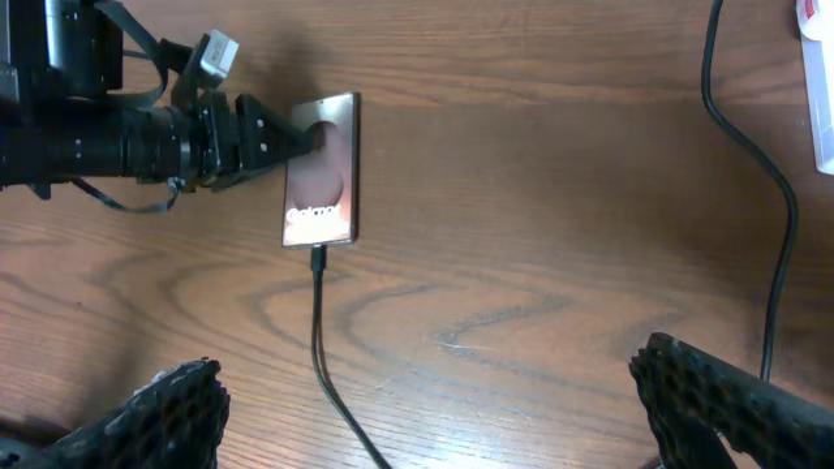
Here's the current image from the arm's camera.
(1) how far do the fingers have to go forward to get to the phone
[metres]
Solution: The phone is 0.339 meters ahead.
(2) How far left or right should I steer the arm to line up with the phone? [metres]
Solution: About 0.093 meters left, I think.
